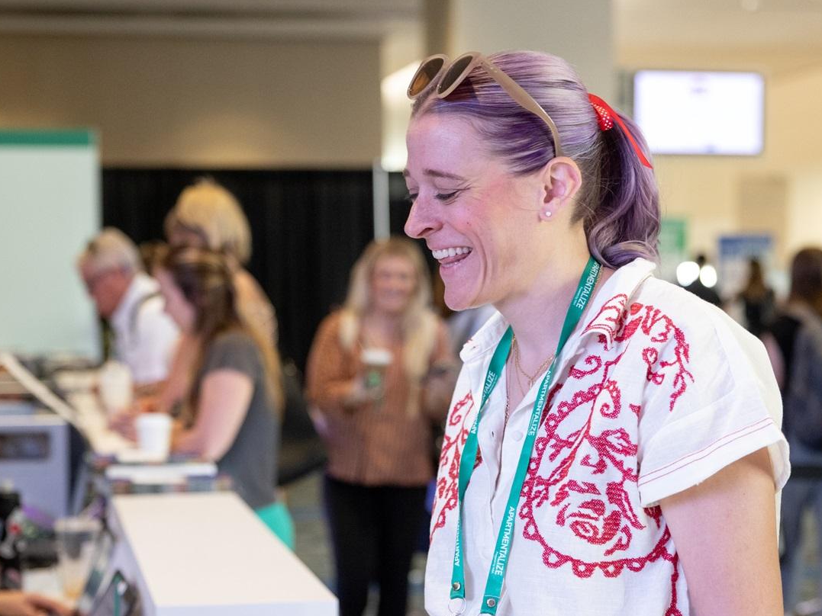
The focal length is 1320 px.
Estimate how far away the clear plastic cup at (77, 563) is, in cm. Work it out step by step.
Edges: (88, 516), (68, 599)
True size ≈ 17.3 cm
Apparent size = √((88 − 68)² + (599 − 516)²) = 85 px
Depth = focal length × true size ÷ apparent size = 1320 × 17.3 ÷ 85 = 268.7 cm
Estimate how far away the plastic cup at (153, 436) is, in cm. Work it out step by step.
Edges: (153, 412), (153, 460)
True size ≈ 11.8 cm
Apparent size = 460 − 412 = 48 px
Depth = focal length × true size ÷ apparent size = 1320 × 11.8 ÷ 48 = 324.5 cm
